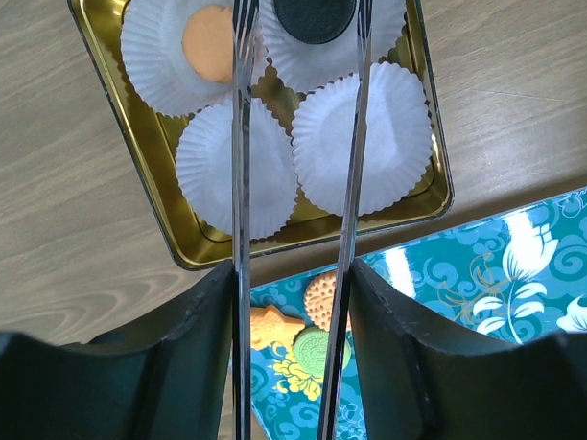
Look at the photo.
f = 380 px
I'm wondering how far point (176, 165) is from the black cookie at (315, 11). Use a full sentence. The vector from the black cookie at (315, 11) to point (176, 165) has a length of 12.2 centimetres.
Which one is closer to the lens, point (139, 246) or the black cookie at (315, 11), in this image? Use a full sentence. Of point (139, 246) and the black cookie at (315, 11), the shallower in depth is the black cookie at (315, 11).
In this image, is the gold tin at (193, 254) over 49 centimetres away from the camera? no
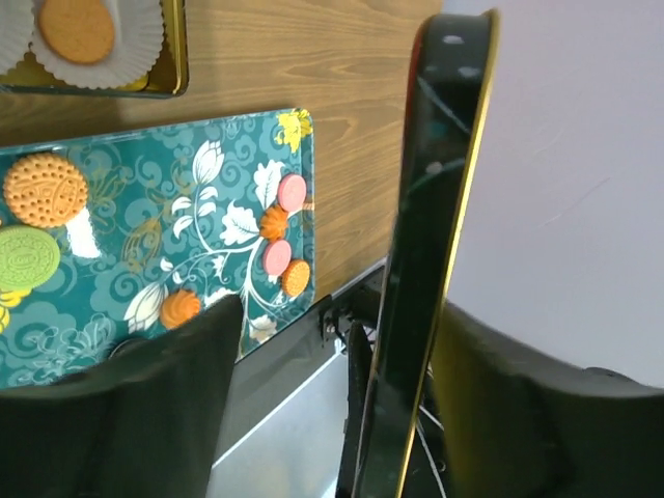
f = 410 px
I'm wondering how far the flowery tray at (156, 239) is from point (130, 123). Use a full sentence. The vector from point (130, 123) to the flowery tray at (156, 239) has a length of 9.6 centimetres.
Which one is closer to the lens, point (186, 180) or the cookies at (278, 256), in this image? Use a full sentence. Of point (186, 180) and the cookies at (278, 256), the shallower in depth is point (186, 180).
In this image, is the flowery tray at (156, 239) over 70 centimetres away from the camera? no
